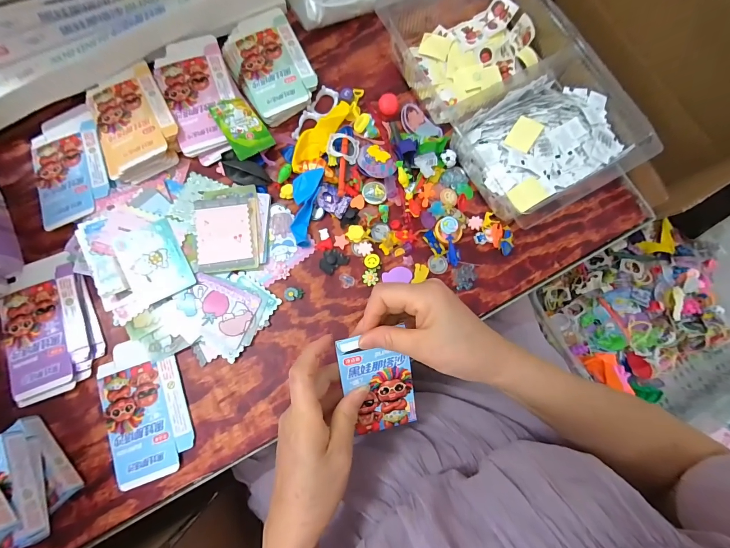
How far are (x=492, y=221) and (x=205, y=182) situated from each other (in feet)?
1.174

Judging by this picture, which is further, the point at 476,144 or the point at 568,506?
the point at 476,144

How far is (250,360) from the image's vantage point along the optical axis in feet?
1.231

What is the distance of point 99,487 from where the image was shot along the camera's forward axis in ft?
1.130

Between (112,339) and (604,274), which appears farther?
(604,274)

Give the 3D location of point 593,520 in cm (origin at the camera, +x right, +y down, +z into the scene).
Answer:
(13.0, 14.0, 18.7)

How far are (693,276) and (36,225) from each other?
3.516 feet

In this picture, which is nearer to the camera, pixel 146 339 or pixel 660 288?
pixel 146 339

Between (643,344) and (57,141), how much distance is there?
995 mm

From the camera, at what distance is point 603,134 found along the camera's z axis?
401 millimetres

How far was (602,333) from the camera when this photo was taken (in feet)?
2.051

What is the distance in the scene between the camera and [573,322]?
64.9cm

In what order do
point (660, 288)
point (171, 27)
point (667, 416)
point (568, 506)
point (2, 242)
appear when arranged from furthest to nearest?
point (660, 288)
point (171, 27)
point (2, 242)
point (667, 416)
point (568, 506)

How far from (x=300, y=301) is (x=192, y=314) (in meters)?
0.121

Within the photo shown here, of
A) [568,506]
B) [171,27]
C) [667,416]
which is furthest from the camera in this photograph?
[171,27]

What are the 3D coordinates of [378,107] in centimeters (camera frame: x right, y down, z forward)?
(1.8, -22.0, 43.4)

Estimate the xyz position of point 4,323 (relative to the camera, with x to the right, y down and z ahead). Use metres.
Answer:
(-0.398, 0.055, 0.363)

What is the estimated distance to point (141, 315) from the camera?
14.61 inches

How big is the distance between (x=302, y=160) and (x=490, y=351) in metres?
0.310

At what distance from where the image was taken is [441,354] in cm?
26.1

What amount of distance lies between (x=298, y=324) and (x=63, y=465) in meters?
0.276

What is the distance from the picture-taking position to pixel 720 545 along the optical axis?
0.556 ft

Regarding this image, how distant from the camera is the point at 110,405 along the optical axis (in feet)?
1.165
